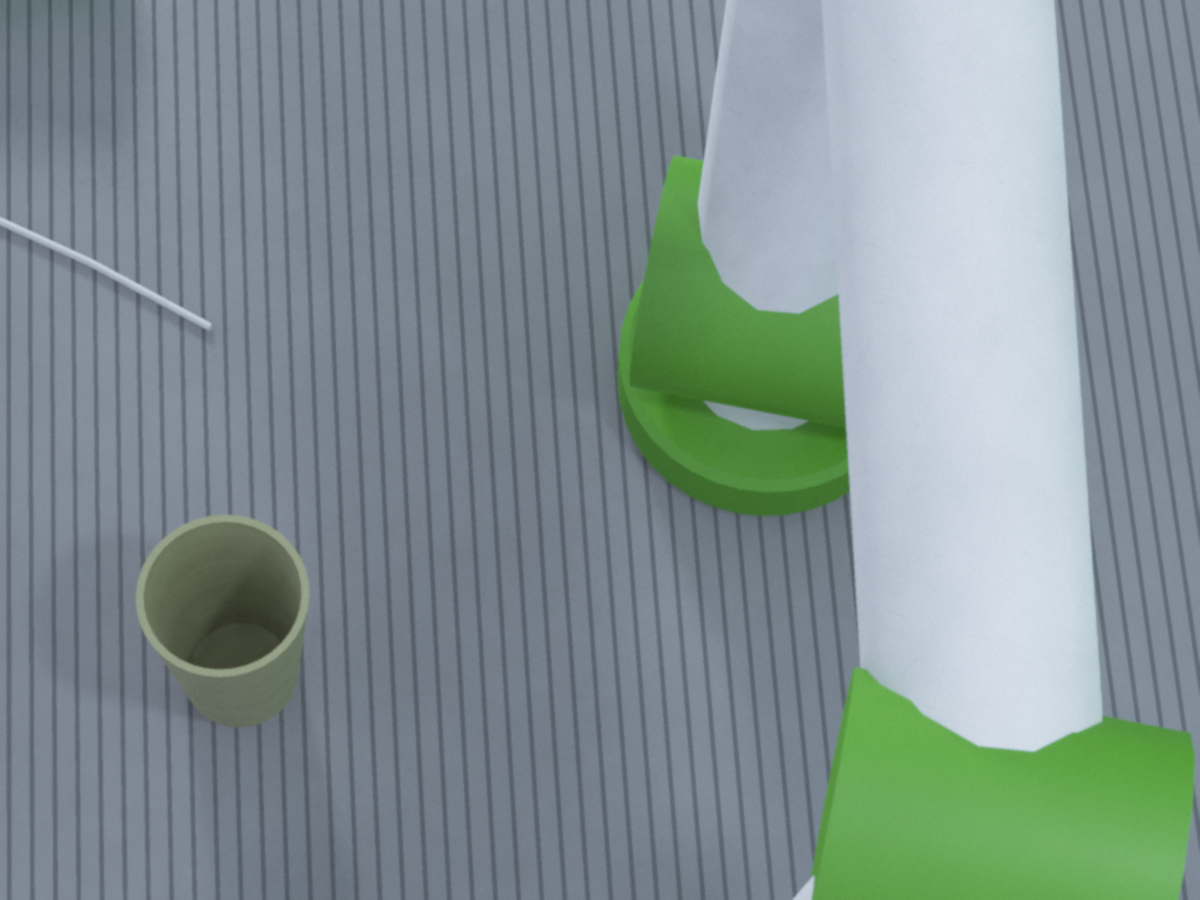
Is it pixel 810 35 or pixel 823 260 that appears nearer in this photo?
pixel 810 35

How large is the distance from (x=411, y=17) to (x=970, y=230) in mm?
566

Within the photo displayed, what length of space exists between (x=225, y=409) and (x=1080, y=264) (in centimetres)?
38.2

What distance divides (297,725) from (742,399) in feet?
0.76

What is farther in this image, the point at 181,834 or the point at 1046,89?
the point at 181,834

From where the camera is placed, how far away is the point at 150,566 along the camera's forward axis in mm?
1340

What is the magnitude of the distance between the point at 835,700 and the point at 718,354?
0.540 ft

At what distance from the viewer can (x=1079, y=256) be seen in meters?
1.51

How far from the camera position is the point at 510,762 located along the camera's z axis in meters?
1.41

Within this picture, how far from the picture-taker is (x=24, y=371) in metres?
1.47

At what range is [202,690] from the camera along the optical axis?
1.35 meters

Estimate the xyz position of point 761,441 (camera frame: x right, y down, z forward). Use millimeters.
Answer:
(68, -4, 1430)

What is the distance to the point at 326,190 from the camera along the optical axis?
151.1 cm

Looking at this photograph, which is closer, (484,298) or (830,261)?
(830,261)

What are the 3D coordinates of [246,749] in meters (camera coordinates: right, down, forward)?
(-0.146, 0.124, 1.409)

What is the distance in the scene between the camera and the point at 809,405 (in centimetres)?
137.2

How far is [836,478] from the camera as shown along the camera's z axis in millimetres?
1429
